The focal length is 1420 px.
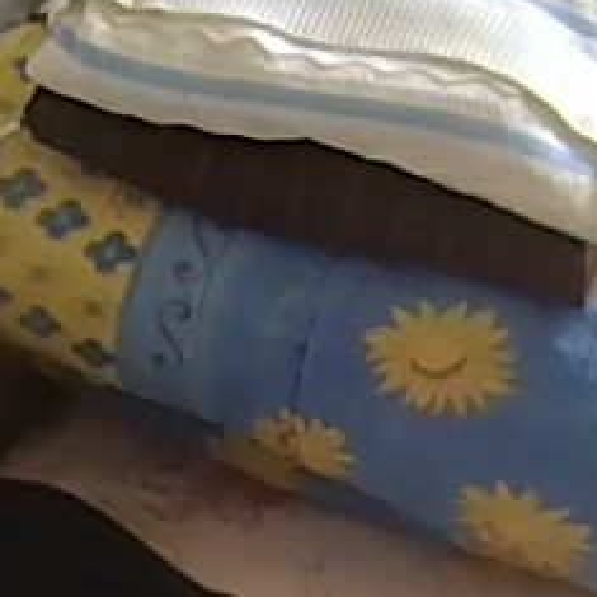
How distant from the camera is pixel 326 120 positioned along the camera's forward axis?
2.205ft

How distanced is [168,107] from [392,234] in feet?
0.408

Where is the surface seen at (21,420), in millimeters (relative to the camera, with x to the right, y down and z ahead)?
(-184, 81, 946)

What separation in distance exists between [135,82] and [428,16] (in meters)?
0.147

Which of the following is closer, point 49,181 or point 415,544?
point 49,181

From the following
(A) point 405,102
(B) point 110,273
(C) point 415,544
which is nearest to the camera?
(A) point 405,102

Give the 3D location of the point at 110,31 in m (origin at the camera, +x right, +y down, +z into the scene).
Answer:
(-0.092, -0.131, 0.702)

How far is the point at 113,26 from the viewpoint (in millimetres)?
705

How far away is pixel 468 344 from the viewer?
69.2 centimetres

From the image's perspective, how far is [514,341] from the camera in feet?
2.252

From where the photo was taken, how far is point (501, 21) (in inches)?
27.50

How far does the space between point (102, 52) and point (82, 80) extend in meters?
0.017

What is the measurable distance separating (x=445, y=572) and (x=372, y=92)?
298 millimetres

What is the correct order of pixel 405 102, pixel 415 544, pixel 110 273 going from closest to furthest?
pixel 405 102
pixel 110 273
pixel 415 544

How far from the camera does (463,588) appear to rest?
802mm

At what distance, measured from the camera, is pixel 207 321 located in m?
0.729

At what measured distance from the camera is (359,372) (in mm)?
709

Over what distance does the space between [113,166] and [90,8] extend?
0.079m

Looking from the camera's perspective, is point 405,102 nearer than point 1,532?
Yes

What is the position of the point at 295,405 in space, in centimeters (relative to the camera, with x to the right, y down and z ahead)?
(-0.1, 5.5, 73.2)

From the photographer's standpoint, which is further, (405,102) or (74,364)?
(74,364)

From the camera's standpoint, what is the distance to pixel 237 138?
699 mm

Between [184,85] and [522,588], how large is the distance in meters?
0.342
